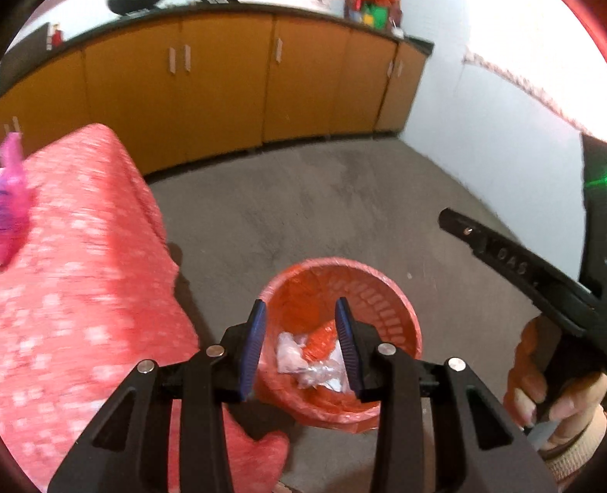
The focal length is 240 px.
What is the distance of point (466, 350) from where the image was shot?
612 millimetres

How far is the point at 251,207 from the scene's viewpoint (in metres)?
0.890

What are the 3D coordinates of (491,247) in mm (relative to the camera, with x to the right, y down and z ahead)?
(97, 0, 95)

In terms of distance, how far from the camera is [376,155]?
4.391ft

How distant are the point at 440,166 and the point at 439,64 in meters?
0.764

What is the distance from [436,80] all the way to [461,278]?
1.346 meters

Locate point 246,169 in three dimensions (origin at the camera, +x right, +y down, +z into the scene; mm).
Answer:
(-264, -355, 1042)

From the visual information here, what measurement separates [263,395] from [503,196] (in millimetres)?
1643

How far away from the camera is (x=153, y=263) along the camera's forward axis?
1.064ft

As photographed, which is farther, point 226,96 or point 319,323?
point 226,96

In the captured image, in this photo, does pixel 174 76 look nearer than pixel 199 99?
Yes

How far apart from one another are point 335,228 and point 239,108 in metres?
0.664

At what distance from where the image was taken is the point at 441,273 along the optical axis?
811 millimetres

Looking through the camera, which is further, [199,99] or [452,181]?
[452,181]

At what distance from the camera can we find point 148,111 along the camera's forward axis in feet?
2.168

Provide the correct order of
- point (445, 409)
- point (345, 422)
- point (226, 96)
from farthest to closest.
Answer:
point (226, 96) → point (345, 422) → point (445, 409)

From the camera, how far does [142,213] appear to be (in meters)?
0.394

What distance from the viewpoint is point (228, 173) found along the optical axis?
1.013 metres

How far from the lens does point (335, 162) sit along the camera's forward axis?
119.9cm

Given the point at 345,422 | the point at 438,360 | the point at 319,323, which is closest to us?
the point at 345,422

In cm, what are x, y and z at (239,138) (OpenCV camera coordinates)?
(-29.9, -50.8, 100.9)

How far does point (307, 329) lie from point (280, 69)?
101.5 cm

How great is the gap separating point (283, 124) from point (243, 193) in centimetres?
44.4
